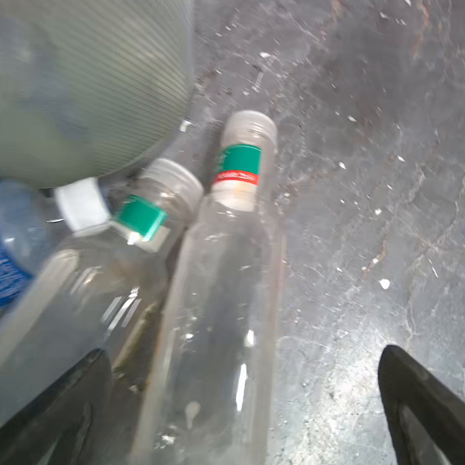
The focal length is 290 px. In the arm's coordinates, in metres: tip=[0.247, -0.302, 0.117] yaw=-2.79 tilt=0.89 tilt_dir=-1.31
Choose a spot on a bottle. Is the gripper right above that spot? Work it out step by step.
Bottle: pixel (202, 427)
Going straight down, the gripper lands at: (234, 361)
Offset right in the image ~ -0.014 m
Offset up in the image ~ -0.024 m
Image right, in the arm's axes = (cos(yaw), sin(yaw)) = (cos(-2.79), sin(-2.79)) = (-0.939, -0.344)
Image up, in the arm's axes = (-sin(yaw), cos(yaw)) = (0.344, -0.939)
Move = offset right * image right + offset up * image up = -0.014 * (-0.939, -0.344) + (-0.024) * (0.344, -0.939) = (0.005, 0.027) m
New position = tip + move = (0.247, -0.302) + (0.005, 0.027) = (0.252, -0.275) m
Distance to move = sqrt(0.005**2 + 0.027**2) = 0.027 m
Lined up (within 0.02 m)? 0.027 >= 0.02, so no
